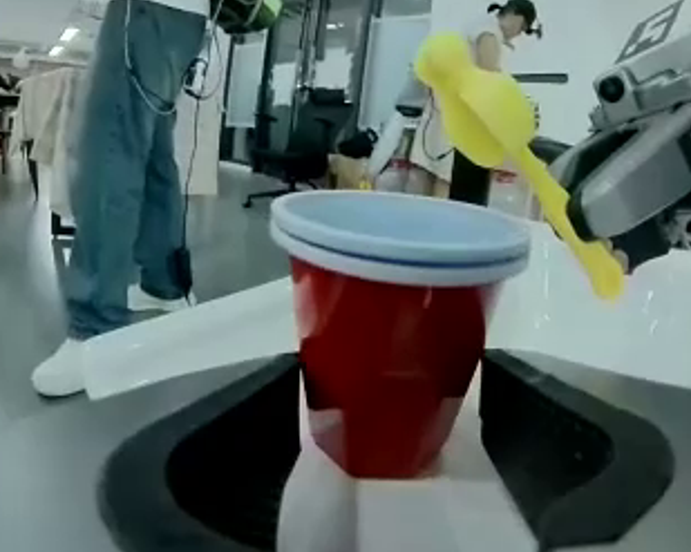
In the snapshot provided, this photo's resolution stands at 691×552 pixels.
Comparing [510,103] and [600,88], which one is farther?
[600,88]

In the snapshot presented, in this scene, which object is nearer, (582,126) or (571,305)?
(571,305)

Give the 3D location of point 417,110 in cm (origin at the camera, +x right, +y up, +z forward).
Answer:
(37.2, 87.6, 162.1)

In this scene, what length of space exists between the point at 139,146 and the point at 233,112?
15.234 feet

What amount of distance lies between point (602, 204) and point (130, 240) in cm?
92.0

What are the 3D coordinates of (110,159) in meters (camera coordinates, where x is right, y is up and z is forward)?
(-0.543, 0.236, 0.675)

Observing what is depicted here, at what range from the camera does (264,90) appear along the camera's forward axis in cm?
412.8

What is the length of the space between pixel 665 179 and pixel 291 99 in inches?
173.29

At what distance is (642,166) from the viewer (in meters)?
0.103

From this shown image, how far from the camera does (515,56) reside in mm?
2006

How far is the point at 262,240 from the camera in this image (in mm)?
1943

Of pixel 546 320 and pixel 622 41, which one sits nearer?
pixel 546 320

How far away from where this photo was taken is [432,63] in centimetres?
10.6

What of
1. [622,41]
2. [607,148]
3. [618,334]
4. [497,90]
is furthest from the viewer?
[622,41]

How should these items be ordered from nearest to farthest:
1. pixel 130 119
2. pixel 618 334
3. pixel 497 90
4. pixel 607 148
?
pixel 497 90 → pixel 607 148 → pixel 618 334 → pixel 130 119

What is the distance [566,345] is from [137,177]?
2.934ft

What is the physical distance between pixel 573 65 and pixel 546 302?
2516mm

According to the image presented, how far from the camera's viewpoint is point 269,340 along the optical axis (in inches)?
7.73

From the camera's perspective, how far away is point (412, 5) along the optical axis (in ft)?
8.805

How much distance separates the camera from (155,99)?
715 millimetres

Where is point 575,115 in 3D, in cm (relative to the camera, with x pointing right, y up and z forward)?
(166.1, 110.7, 190.0)

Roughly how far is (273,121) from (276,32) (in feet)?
4.172

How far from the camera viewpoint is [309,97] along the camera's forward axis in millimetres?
2798
